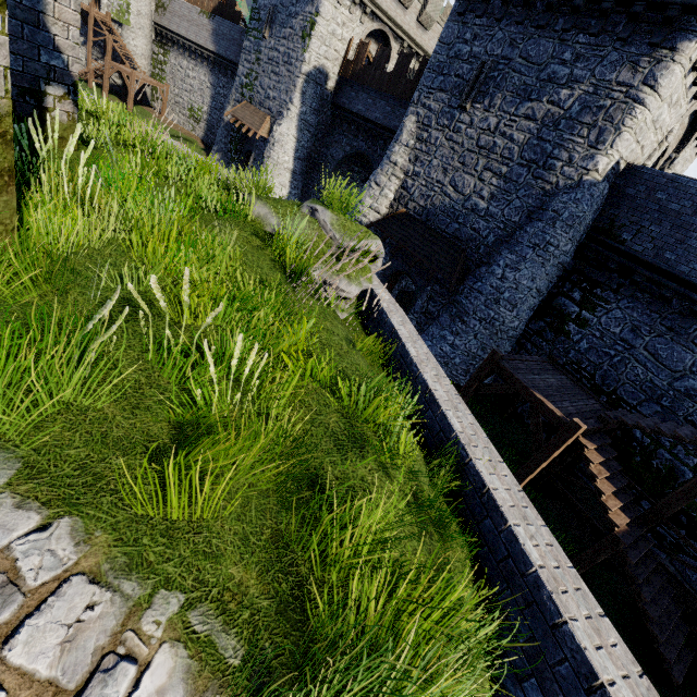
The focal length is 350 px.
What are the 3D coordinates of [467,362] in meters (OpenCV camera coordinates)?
(5.14, 0.59, 15.02)

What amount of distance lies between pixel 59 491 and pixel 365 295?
599cm

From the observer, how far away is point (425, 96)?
1650cm

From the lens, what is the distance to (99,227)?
4.01 m

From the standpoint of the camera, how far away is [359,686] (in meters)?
1.55

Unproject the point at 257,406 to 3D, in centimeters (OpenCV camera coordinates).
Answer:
(-81, 52, 310)

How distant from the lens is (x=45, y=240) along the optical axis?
3.30 metres

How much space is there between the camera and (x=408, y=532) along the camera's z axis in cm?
287

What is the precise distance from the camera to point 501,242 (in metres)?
14.4

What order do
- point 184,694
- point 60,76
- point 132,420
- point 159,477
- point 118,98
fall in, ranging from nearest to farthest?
point 184,694
point 159,477
point 132,420
point 60,76
point 118,98

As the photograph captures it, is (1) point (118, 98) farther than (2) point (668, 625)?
Yes

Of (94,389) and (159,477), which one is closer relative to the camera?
(159,477)

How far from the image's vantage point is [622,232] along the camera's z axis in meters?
12.6

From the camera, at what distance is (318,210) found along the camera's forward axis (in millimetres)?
6684

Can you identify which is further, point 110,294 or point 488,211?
point 488,211

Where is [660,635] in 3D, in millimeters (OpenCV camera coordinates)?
(7075, 6507, 7902)

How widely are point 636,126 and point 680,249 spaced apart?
168 inches

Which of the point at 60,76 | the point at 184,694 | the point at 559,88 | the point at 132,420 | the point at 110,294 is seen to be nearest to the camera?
the point at 184,694

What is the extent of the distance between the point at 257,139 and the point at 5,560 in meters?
31.2

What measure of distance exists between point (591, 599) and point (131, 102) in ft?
147

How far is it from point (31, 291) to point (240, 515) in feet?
8.62

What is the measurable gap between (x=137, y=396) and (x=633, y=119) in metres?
15.9

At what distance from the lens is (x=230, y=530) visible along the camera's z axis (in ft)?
7.00
